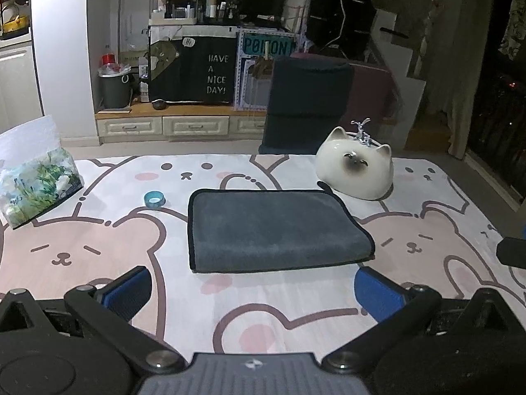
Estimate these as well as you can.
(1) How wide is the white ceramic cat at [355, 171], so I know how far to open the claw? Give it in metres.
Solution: It's about 0.175 metres across.
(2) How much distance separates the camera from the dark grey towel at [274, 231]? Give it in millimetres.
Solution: Approximately 514 millimetres.
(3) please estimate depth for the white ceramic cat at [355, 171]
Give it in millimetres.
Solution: About 600 millimetres from the camera.
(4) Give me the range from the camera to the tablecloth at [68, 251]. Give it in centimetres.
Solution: The tablecloth at [68, 251] sits about 43.6 centimetres away.
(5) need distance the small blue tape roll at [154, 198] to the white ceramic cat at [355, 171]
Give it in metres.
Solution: It comes to 0.399 metres.
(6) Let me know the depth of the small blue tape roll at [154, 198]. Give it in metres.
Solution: About 0.557 metres.
